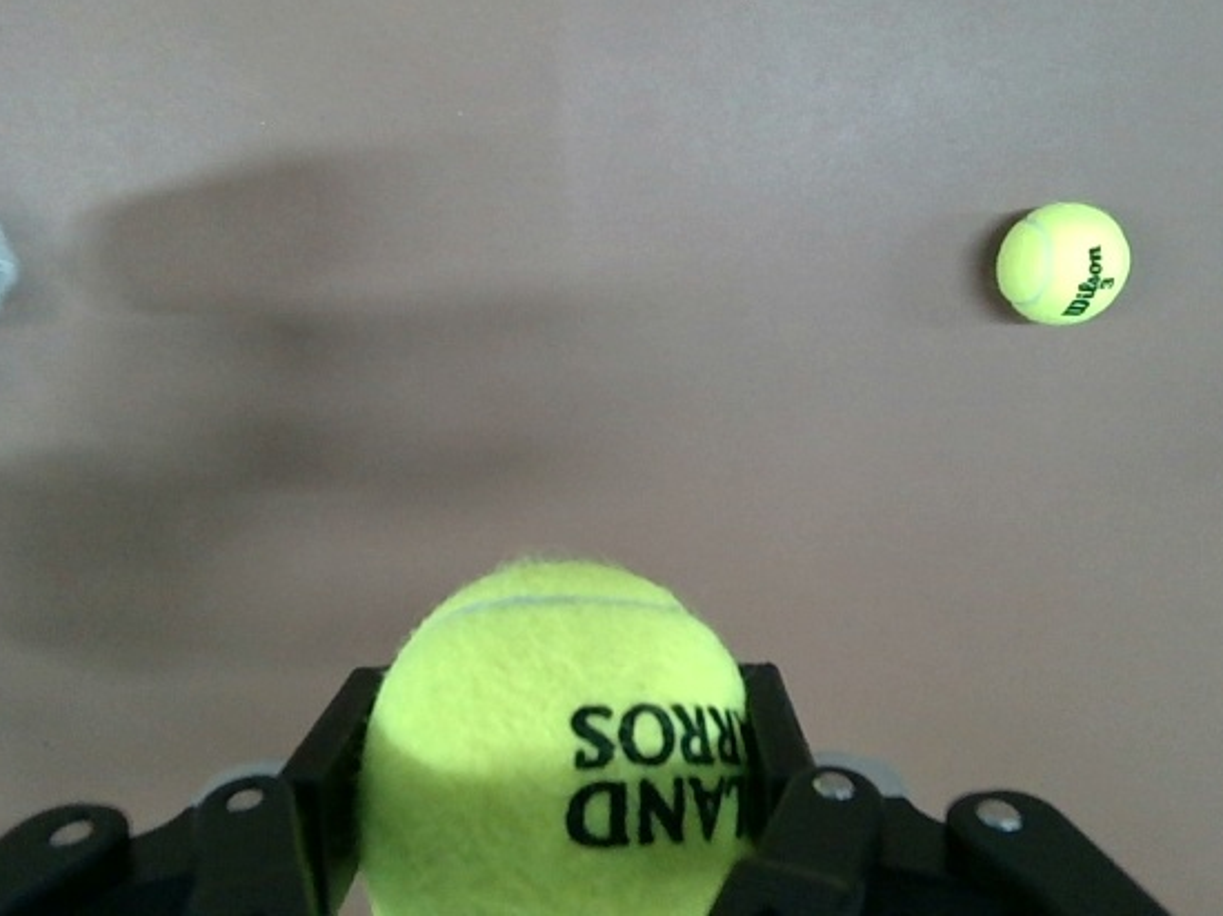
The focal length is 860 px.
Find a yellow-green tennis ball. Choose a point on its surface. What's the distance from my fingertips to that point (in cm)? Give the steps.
Where the fingertips would meet: pixel (564, 699), depth ≈ 16.4 cm
Yellow-green tennis ball: pixel (554, 770), depth ≈ 11.0 cm
Forward = object depth - fingertip depth = 11.0 - 16.4 = -5.4 cm
Right of the fingertips ≈ 0.2 cm
Down from the fingertips ≈ -1.0 cm
Straight-line distance = √(forward² + right² + down²) = √((-5.4)² + 0.2² + (-1.0)²) = 5.5 cm
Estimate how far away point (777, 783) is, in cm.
11.7
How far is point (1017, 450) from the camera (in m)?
0.542
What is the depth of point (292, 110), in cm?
51.2
